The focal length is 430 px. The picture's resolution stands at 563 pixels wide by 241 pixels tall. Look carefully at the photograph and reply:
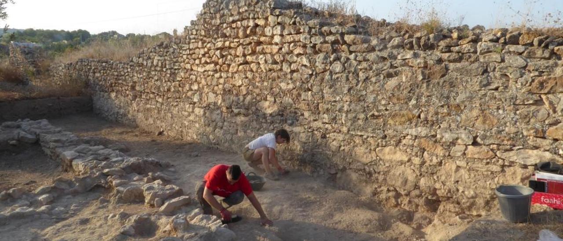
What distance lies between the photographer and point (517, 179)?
14.7 feet

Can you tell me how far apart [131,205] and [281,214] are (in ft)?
6.37

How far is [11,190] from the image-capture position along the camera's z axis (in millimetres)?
5902

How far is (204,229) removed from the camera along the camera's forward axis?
450 cm

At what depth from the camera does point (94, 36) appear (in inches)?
1569

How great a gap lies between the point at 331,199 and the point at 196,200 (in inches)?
69.7

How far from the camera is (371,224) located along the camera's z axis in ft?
16.9

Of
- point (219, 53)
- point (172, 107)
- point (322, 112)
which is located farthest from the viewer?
point (172, 107)

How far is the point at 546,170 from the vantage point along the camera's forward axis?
167 inches

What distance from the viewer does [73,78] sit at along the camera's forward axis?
1389cm

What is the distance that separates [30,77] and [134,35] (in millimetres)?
5554

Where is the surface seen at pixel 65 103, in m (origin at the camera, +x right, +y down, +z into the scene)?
(-6.54, -0.51, 13.05)

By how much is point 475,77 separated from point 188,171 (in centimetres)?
453

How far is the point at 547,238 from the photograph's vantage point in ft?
12.6

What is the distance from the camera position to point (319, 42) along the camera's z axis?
19.8ft

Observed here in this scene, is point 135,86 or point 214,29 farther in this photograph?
point 135,86

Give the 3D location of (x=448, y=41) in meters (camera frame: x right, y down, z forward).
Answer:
(1.89, -0.89, 4.87)

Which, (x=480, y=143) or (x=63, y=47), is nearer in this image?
(x=480, y=143)

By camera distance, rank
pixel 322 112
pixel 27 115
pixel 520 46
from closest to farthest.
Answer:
pixel 520 46, pixel 322 112, pixel 27 115

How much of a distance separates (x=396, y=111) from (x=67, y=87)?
38.3 ft

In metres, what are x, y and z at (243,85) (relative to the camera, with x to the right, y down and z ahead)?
(-0.66, -0.60, 7.48)

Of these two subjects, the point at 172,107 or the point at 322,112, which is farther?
the point at 172,107

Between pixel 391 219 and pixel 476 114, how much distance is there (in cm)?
161
